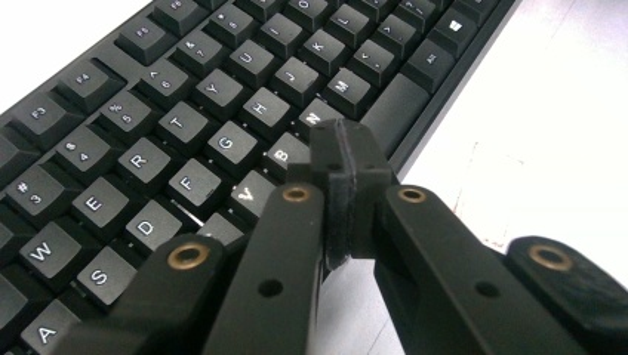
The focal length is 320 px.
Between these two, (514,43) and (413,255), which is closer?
(413,255)

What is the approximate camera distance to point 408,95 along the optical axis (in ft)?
0.424

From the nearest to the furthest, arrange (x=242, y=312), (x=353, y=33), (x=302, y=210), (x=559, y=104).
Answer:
(x=242, y=312) → (x=302, y=210) → (x=353, y=33) → (x=559, y=104)

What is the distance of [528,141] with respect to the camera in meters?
0.147

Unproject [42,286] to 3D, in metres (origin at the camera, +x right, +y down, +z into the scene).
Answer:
(-0.083, 0.033, 0.097)

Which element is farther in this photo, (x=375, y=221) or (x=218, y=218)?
(x=218, y=218)

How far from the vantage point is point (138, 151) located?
11.0 cm

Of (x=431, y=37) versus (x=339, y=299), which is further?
(x=431, y=37)

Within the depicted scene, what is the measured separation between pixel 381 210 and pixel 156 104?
0.095 m

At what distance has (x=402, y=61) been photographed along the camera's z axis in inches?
5.47

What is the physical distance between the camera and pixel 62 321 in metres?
0.091

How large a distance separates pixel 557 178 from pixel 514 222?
32mm

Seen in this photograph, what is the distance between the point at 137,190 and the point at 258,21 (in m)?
0.085

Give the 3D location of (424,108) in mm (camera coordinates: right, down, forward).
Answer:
(45, -28, 132)

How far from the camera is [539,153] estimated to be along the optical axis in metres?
0.146

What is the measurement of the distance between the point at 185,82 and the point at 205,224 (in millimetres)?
56

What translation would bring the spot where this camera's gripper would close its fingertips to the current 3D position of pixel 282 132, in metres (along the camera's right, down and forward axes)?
(-0.017, -0.012, 0.014)

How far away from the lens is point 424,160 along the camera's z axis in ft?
0.459

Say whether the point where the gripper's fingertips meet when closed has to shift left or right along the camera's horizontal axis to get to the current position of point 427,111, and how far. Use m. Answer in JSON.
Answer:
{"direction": "right", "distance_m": 0.042}

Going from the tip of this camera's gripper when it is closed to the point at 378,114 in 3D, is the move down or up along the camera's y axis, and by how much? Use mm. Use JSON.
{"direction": "up", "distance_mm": 20}

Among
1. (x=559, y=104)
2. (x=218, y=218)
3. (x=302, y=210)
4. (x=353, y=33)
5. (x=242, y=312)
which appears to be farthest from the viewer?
(x=559, y=104)

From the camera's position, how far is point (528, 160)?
0.472 feet

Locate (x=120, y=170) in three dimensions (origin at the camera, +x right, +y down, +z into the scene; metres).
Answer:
(-0.066, -0.002, 0.110)

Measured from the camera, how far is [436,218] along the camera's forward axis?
68mm

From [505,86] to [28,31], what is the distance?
8.98 inches

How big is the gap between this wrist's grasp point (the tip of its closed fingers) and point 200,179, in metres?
0.043

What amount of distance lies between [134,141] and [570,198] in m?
0.179
